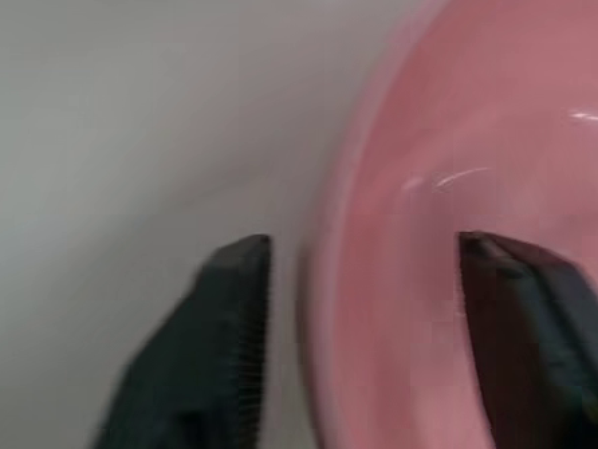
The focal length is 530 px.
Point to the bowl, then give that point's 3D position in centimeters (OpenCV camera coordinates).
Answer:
(594,140), at (7.2, -2.1, 12.4)

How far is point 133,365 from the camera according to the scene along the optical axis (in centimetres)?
6.6

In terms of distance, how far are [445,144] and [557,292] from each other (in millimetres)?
47

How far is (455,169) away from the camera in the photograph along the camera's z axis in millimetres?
110

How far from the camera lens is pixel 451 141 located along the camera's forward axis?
10.9cm

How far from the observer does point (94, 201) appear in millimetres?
110

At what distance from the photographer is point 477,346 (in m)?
0.089

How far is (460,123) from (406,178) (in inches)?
0.73

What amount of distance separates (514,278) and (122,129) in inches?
3.25

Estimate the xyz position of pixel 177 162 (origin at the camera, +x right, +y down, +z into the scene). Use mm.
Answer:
(-26, -13, 114)

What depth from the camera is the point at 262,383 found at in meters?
0.083

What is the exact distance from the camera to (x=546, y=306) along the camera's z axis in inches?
2.70

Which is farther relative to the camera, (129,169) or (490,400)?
(129,169)

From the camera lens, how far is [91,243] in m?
0.109

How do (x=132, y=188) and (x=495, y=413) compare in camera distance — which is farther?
(x=132, y=188)

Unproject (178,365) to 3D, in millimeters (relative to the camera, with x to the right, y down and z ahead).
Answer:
(-14, 17, 65)

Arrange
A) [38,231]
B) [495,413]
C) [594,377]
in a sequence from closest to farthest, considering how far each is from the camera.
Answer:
[594,377], [495,413], [38,231]
